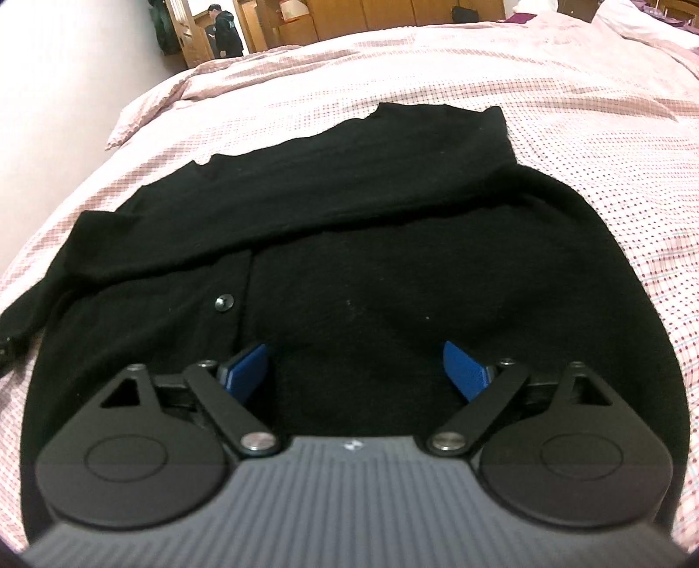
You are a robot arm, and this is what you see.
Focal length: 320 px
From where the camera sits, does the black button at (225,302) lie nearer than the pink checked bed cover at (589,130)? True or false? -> True.
